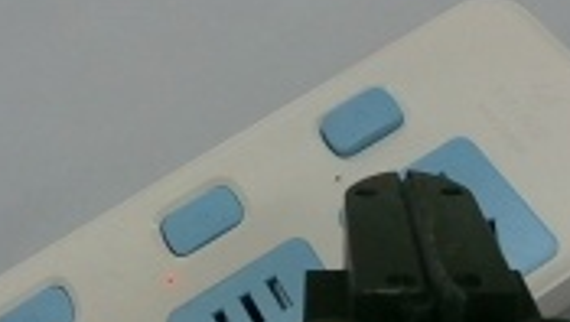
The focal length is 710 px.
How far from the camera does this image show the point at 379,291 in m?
0.08

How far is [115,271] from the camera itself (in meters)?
0.16

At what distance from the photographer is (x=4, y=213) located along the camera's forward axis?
20.8 centimetres

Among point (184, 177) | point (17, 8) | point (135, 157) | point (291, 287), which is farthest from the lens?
point (17, 8)

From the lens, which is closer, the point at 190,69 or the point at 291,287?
the point at 291,287

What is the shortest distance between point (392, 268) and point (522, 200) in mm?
69

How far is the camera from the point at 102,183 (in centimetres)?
20.6

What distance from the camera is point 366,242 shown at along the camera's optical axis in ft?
0.30

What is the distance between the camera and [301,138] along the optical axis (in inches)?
6.43

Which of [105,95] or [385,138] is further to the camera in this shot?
[105,95]

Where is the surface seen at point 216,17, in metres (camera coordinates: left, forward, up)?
(0.021, 0.230, 0.046)

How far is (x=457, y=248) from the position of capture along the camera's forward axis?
8.8 cm

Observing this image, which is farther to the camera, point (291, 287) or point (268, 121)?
point (268, 121)

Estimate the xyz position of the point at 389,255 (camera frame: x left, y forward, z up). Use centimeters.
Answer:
(-1.3, 8.8, -1.2)

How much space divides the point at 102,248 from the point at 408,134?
73mm

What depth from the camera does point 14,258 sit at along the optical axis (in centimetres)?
19.9

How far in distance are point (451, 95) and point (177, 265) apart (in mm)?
72

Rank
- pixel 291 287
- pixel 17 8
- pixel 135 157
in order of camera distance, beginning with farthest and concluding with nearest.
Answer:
1. pixel 17 8
2. pixel 135 157
3. pixel 291 287

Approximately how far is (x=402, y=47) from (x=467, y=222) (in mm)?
84

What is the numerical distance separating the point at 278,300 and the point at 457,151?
0.05 meters

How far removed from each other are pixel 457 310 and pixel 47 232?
0.493 feet

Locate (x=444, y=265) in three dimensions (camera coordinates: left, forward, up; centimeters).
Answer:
(-1.9, 8.4, -1.3)

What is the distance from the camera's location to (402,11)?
0.704ft
